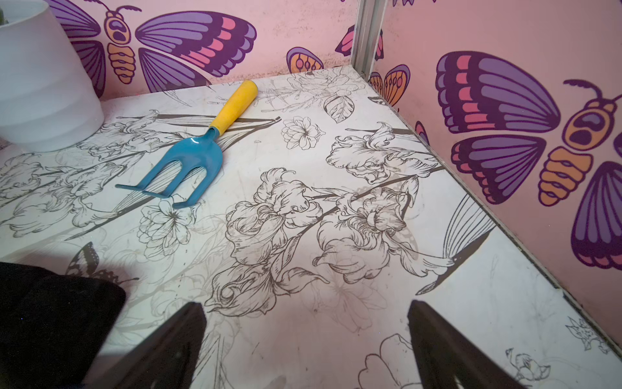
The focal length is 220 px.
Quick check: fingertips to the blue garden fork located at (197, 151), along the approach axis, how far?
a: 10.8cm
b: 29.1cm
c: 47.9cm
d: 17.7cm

d: 17.7cm

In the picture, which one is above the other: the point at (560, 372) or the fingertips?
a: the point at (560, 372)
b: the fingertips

b: the fingertips

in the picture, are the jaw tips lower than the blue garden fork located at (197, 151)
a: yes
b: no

a: yes

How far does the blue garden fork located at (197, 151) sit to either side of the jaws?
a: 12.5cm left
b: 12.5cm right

a: 12.5cm left

